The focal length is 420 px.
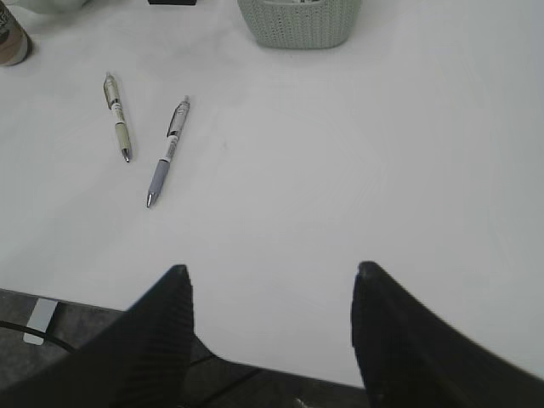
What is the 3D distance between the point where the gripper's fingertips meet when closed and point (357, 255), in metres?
0.278

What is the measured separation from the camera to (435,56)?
1.600 ft

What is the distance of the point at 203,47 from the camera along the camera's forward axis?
21.63 inches

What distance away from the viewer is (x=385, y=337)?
92 mm

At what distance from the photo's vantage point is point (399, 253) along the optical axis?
0.381 metres

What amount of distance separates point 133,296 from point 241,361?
0.122 m

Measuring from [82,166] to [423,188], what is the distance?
372mm

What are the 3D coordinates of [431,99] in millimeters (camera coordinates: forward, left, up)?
(459, -173, 98)

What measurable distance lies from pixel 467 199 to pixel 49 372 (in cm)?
39.6

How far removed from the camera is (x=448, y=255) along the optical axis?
37.4cm

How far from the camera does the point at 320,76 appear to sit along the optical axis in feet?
1.634

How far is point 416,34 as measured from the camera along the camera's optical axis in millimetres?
509

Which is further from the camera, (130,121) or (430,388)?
(130,121)

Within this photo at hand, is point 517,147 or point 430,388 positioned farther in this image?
point 517,147

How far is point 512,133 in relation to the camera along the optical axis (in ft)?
1.393

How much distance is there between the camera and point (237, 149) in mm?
463

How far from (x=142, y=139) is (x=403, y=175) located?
29.4cm

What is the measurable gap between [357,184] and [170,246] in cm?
19.7

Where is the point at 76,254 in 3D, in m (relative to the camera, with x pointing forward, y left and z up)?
(0.426, 0.200, -0.068)

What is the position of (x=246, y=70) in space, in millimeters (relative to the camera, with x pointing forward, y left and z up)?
(519, 34, 145)

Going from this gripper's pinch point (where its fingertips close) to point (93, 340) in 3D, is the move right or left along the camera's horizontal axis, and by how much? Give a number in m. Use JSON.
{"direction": "left", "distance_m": 0.033}

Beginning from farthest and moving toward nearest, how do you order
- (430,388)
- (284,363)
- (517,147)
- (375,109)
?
(375,109) → (517,147) → (284,363) → (430,388)

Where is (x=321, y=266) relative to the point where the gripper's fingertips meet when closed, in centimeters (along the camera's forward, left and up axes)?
(26.4, -4.6, -4.7)

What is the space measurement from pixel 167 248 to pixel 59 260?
0.369 ft

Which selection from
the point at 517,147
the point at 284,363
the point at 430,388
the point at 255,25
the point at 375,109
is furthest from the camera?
the point at 255,25

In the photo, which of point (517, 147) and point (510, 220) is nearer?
point (510, 220)

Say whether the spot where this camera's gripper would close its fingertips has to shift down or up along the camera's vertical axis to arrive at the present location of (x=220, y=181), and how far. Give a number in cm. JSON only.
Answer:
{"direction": "up", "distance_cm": 3.2}
